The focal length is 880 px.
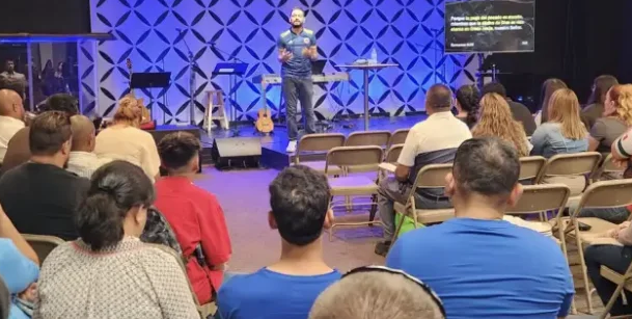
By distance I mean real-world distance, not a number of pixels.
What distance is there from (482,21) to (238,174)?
18.8ft

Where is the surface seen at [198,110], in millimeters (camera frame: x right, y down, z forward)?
(-1793, -742, 13413)

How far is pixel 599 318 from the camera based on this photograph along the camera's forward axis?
4.67m

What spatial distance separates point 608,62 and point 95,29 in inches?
339

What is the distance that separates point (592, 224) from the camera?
5395mm

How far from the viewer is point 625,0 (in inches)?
586

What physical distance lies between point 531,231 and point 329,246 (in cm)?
401

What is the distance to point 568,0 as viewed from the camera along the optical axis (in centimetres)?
1549

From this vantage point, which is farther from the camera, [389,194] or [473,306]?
[389,194]

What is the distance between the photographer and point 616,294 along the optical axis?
429 cm

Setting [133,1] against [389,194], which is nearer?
[389,194]

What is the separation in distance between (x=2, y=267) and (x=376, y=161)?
14.6ft

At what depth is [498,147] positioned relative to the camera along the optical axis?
9.85 ft

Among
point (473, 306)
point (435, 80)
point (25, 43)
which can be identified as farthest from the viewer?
point (435, 80)

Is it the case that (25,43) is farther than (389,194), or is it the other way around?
(25,43)

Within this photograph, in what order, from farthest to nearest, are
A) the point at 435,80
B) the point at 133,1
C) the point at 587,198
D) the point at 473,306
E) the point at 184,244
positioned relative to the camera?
the point at 435,80 > the point at 133,1 > the point at 587,198 > the point at 184,244 > the point at 473,306

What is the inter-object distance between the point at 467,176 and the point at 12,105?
14.3 feet

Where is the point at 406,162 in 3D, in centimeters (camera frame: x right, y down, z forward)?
(61, 2, 598)

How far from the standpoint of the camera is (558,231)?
542cm

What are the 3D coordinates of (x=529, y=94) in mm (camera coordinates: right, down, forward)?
(3516, -1069, 14636)

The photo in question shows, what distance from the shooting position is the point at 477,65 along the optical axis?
597 inches

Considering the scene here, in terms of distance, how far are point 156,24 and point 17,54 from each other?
299cm

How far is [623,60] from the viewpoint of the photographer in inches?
590
